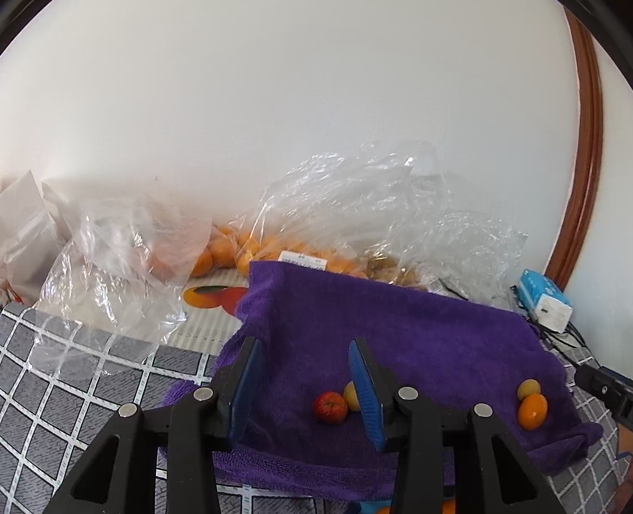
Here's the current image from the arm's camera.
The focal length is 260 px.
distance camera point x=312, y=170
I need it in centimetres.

31.1

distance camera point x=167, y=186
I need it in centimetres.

34.8

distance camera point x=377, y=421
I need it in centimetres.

6.6

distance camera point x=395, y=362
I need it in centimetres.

21.3

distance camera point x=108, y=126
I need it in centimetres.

28.9

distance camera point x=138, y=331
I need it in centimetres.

17.2

